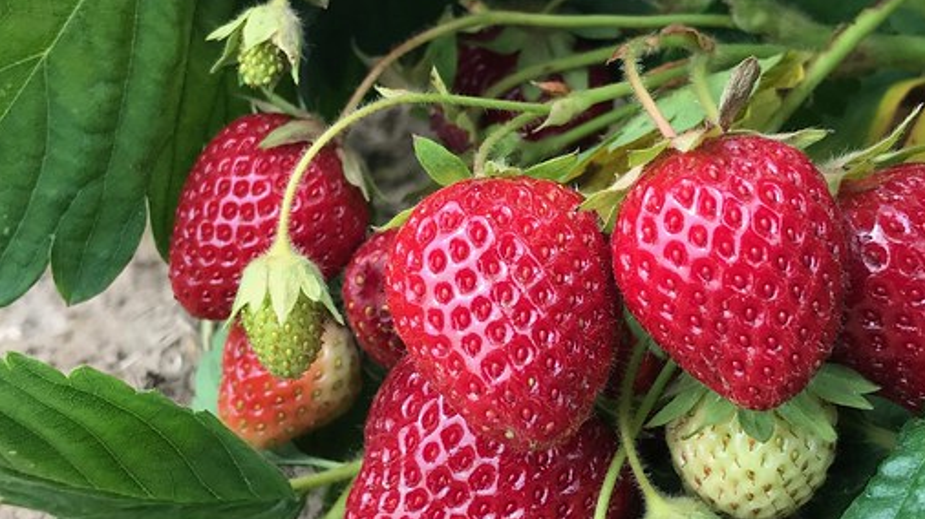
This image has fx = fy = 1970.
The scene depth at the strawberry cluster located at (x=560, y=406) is 25.6 centimetres.
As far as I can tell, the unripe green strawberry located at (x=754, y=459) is 25.4 centimetres from the camera.
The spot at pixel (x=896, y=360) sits 26.2 centimetres from the camera.
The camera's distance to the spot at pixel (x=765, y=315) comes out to 24.1 centimetres.
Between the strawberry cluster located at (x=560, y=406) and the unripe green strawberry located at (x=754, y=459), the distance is 2.6 centimetres.
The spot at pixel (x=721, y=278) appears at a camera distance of 24.1 centimetres.
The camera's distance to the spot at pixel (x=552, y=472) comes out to 27.5 centimetres.
